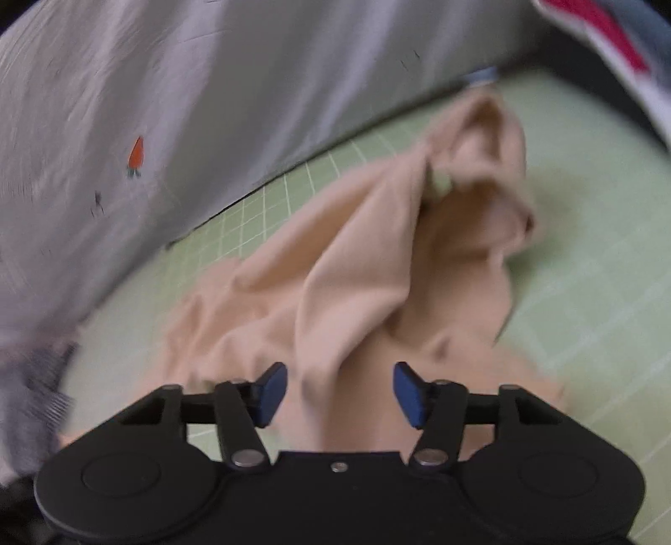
<question>So how far away from us is the garment seen at (357,273) in this picture? It may not be in the frame, in which case answer "none".</question>
<answer>20.1 centimeters</answer>
